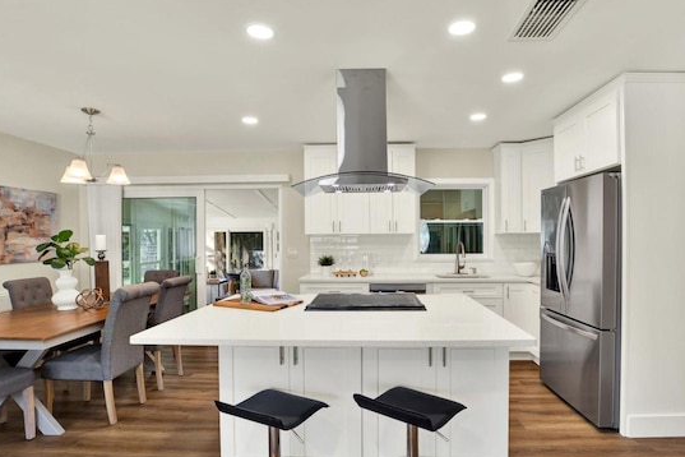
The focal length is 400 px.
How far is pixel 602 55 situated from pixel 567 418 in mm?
2475

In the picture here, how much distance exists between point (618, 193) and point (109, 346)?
11.9 feet

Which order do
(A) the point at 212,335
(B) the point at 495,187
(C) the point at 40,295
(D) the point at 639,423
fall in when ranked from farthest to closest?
(B) the point at 495,187 → (C) the point at 40,295 → (D) the point at 639,423 → (A) the point at 212,335

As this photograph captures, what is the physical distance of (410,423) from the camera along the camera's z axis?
153 centimetres

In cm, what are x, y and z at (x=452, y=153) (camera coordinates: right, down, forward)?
(135, -91, 486)

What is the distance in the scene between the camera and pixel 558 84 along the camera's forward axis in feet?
9.39

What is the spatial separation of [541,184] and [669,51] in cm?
212

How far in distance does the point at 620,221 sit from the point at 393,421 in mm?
2005

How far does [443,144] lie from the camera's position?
15.4ft

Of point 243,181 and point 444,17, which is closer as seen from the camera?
point 444,17

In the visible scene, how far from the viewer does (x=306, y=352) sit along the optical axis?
206cm

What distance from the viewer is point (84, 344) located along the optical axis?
12.6 ft

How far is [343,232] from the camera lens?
4619mm

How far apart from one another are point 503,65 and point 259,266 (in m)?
4.31

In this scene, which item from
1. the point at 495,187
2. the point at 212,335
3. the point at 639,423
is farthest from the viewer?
the point at 495,187

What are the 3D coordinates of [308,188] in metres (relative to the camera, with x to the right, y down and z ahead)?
(-0.24, -0.28, 2.85)

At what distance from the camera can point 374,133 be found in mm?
2669

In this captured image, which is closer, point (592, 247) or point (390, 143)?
point (592, 247)

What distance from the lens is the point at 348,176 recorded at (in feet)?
8.53

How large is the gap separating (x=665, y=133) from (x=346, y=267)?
332 cm

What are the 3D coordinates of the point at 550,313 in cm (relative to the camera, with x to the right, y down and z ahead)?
(176, 72, 327)

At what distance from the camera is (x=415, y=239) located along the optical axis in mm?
4840

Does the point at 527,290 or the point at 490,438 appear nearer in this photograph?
the point at 490,438
